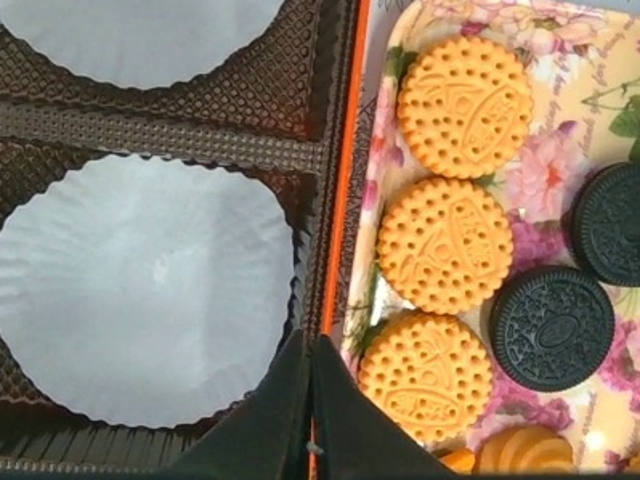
How far should the jaws open to grab the black cookie at pixel (549,323)?
A. 18.9 cm
B. 9.3 cm
C. 4.6 cm
Answer: C
How far does the tray at pixel (629,73) lie from the point of view of this shot?
A. 15.1 cm
B. 9.2 cm
C. 25.0 cm
D. 41.3 cm
Answer: C
Work out how far the black cookie at pixel (549,323) is from the camera's viewpoint.
A. 24.6 cm
B. 40.1 cm
Answer: A
For the golden cookie at pixel (464,101), is its width over 10 cm?
A. Yes
B. No
Answer: B
